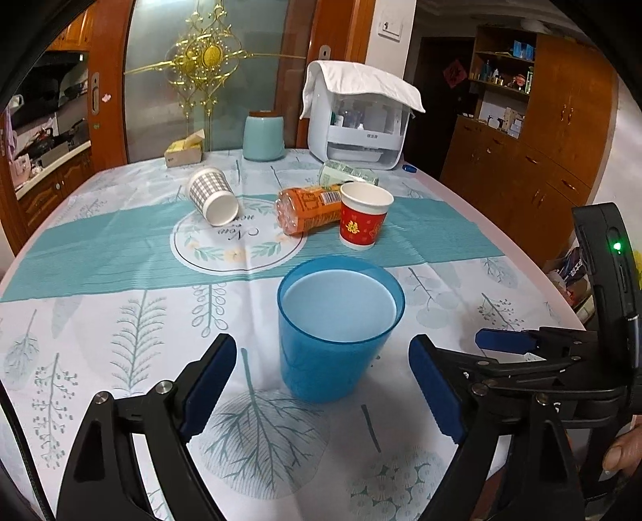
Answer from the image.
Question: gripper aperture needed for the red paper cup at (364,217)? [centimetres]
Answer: 6 centimeters

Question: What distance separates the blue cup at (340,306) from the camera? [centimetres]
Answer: 13 centimeters

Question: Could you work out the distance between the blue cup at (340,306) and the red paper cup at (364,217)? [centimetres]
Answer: 19 centimeters

